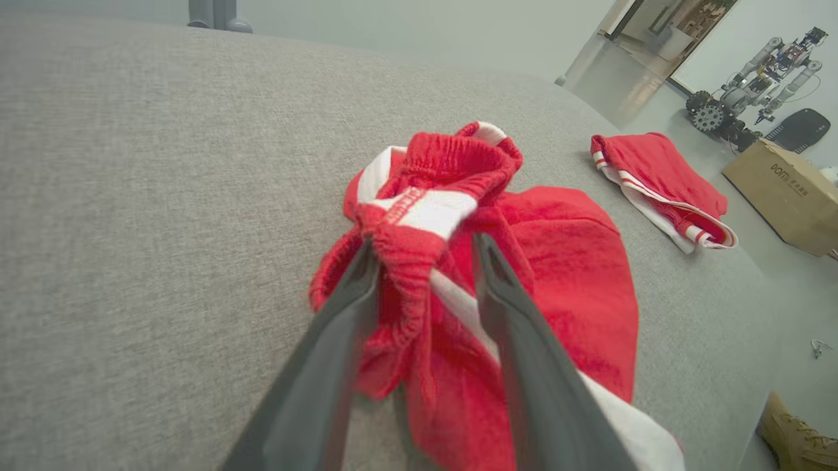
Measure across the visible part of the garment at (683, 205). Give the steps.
Real size ~ 14.9 cm
Edges: (616, 137), (725, 248)
Size in pixels = sqrt((725 - 616)**2 + (248 - 137)**2) = 156 px
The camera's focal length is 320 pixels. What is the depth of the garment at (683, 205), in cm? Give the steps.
Distance = focal length * real size / size in pixels = 320 * 14.9 / 156 = 30.6 cm
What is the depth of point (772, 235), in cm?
159.2
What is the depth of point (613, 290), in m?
0.153
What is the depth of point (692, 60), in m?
3.091
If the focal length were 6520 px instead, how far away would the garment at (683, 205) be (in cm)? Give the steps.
Distance = focal length * real size / size in pixels = 6520 * 14.9 / 156 = 622.7 cm
